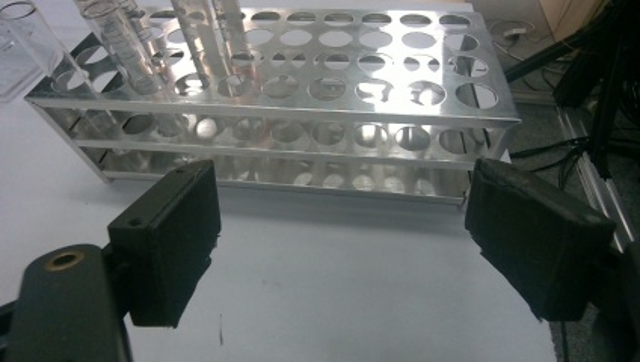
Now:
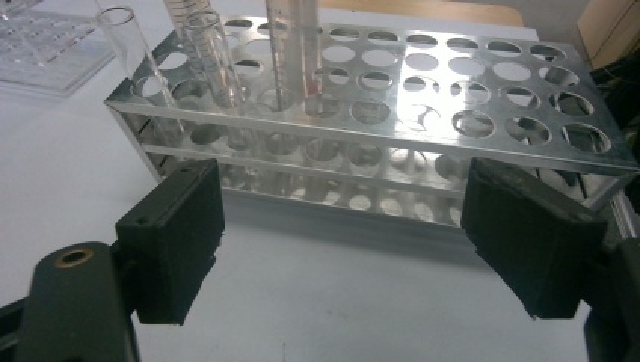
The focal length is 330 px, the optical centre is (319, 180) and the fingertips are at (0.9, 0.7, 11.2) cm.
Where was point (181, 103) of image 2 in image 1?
[109, 94]
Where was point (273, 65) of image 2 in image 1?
[192, 51]
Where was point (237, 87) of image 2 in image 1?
[166, 75]
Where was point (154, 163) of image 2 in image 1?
[92, 157]
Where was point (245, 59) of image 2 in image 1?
[169, 47]
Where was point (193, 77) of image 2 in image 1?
[116, 68]
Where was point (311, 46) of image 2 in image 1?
[237, 30]
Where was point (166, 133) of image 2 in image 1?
[99, 126]
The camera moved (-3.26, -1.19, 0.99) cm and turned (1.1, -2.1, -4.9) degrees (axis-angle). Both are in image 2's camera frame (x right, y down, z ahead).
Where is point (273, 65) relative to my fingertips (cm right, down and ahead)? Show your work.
Match in image 1: (192, 51)
Lens distortion: small
With the camera's turn undone = (192, 51) rotated by (-1.1, 2.1, 4.9) degrees = (217, 50)
Disparity in x = 217 - 273 = -56 px
Pixels from centre = 217 - 319 = -102 px
Depth = (focal length * move right - pixels from centre * move ahead) / disparity = (330 * (-3.26) - (-102) * 0.99) / (-56) = (-1075.8 - (-100.98)) / (-56) = -974.82 / (-56) = 17.4 cm
Right of the camera = (x - centre x) * depth / focal length = (273 - 319) * 17.4 / 330 = -2.4 cm
Down from the camera = (y - centre y) * depth / focal length = (65 - 180) * 17.4 / 330 = -6.1 cm
From the fingertips = (right, down, depth) - fingertips = (-2.4, -6.1, 17.4) - (0.9, 0.7, 11.2) = (-3.3, -6.8, 6.2) cm
Would closing now pinch that exact spot? no
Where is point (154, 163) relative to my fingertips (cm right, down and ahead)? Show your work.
Match in image 1: (92, 157)
Lens distortion: small
With the camera's turn undone = (92, 157) rotated by (-1.1, 2.1, 4.9) degrees = (112, 146)
Disparity in x = 112 - 154 = -42 px
Pixels from centre = 112 - 319 = -207 px
Depth = (focal length * move right - pixels from centre * move ahead) / disparity = (330 * (-3.26) - (-207) * 0.99) / (-42) = (-1075.8 - (-204.93)) / (-42) = -870.87 / (-42) = 20.7 cm
Right of the camera = (x - centre x) * depth / focal length = (154 - 319) * 20.7 / 330 = -10.3 cm
Down from the camera = (y - centre y) * depth / focal length = (163 - 180) * 20.7 / 330 = -1.1 cm
From the fingertips = (right, down, depth) - fingertips = (-10.3, -1.1, 20.7) - (0.9, 0.7, 11.2) = (-11.2, -1.8, 9.5) cm
Would closing now pinch that exact spot? no
